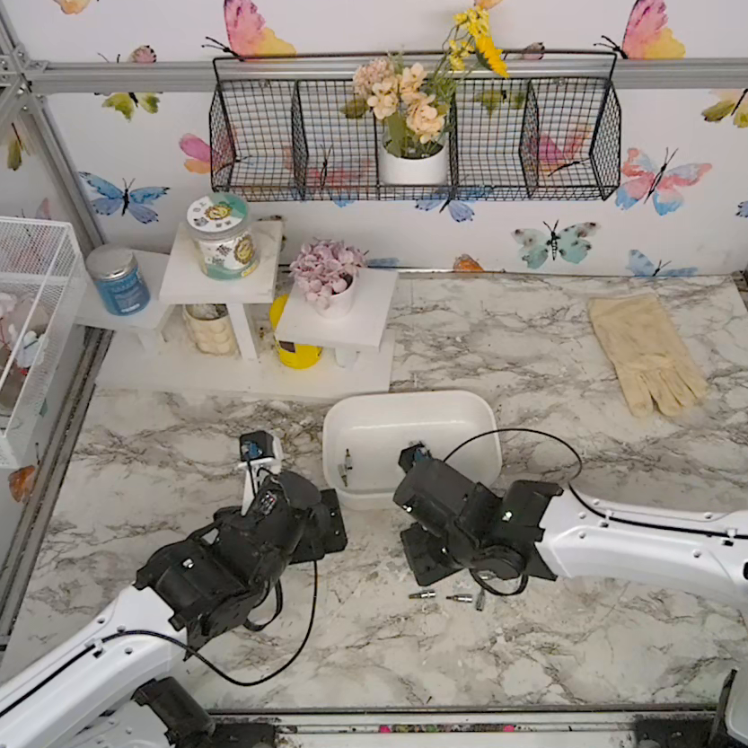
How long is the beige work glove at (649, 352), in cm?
23.1
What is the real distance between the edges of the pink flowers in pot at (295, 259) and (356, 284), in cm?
8.7
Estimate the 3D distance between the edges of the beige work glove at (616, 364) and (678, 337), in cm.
12.7
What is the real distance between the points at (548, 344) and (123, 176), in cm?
75.7
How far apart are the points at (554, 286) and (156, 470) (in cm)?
73.5
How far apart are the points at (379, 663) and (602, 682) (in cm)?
26.8
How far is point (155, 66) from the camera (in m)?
0.956
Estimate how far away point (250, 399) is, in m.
1.068
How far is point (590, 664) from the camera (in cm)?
82.4
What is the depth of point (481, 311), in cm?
118.8
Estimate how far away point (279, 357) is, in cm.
108.3
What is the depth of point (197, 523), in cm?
93.9
